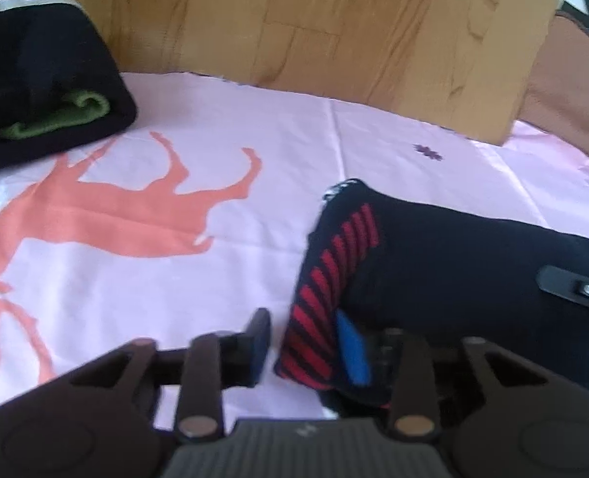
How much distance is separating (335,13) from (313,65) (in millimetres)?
66

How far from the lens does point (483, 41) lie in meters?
0.354

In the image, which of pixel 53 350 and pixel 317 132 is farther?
pixel 317 132

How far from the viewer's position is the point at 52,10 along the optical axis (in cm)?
21.9

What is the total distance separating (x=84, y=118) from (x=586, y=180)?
686 millimetres

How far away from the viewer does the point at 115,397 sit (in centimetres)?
6.4

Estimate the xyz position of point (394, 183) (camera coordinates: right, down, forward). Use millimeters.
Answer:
(82, -45, 289)

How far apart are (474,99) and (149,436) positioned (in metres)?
0.487

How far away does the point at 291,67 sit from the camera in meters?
0.378

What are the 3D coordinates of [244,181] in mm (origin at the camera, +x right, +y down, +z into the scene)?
(-34, -39, 241)

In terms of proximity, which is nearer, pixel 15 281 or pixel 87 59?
pixel 15 281

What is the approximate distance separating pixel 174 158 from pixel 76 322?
0.450 feet

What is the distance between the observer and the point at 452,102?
41.2 cm

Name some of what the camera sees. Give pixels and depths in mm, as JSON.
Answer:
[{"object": "red-striped cuff", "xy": [327, 285], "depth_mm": 150}, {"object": "pink sheet", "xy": [199, 287], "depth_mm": 174}, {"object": "wooden board", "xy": [273, 2], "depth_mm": 324}, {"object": "brown cushion", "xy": [577, 100], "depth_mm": 405}]

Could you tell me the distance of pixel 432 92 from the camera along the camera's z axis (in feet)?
1.328

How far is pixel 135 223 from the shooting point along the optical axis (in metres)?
0.191

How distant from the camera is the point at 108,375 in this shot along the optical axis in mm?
79

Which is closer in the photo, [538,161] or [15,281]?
[15,281]
